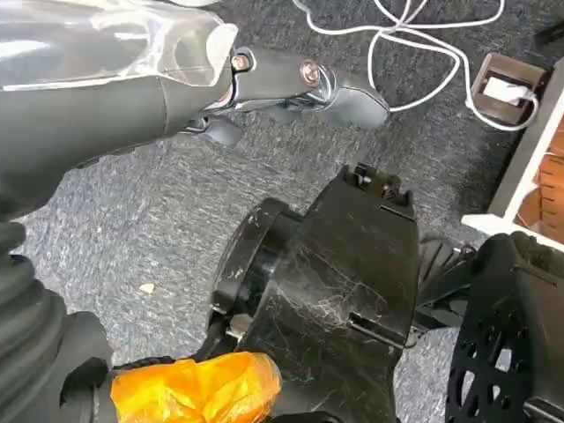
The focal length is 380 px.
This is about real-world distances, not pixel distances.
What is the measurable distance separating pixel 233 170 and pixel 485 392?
2.007ft

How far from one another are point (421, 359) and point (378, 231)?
55.9cm

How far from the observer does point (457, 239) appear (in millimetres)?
705

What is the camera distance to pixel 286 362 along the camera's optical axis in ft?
0.627

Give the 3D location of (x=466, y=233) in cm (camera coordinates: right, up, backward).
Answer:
(34.6, -4.1, -70.1)

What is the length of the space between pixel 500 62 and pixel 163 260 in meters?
0.764

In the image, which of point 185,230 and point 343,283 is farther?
point 185,230

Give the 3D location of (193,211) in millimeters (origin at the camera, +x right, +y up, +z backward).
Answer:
(-187, -1, -802)

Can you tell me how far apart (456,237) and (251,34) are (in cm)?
56.3

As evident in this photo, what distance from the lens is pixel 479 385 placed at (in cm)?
27.5

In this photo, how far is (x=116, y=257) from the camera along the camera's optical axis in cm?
83.4

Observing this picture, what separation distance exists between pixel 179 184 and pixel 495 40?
667 mm

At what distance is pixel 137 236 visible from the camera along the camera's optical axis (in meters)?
0.825

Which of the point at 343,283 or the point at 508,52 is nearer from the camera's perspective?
the point at 343,283

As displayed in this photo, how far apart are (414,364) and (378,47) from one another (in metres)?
0.621

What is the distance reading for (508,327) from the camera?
0.914 ft

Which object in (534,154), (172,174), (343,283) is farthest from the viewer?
(172,174)

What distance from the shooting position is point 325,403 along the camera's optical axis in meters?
0.177

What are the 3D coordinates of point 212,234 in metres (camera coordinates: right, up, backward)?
(-0.146, -0.049, -0.799)

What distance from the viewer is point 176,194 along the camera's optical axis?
0.806 m

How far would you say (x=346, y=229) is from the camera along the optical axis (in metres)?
0.283

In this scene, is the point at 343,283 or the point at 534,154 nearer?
the point at 343,283

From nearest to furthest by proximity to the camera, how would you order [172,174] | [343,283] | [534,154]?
[343,283] < [534,154] < [172,174]
